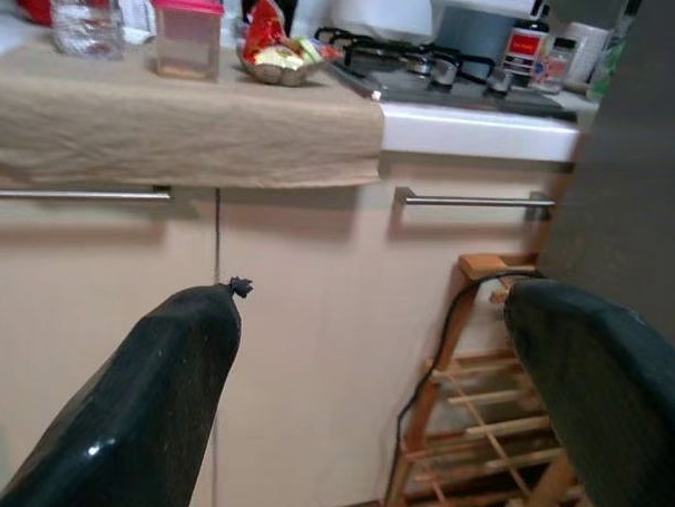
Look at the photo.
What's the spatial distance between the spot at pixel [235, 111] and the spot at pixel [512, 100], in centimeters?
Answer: 32.8 centimeters
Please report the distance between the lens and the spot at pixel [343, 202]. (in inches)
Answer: 18.7 inches
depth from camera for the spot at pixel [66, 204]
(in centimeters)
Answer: 40.3 centimeters
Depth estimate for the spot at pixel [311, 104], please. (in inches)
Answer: 15.9 inches
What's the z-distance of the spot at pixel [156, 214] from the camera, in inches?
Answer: 17.0 inches
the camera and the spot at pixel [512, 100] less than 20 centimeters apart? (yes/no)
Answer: No
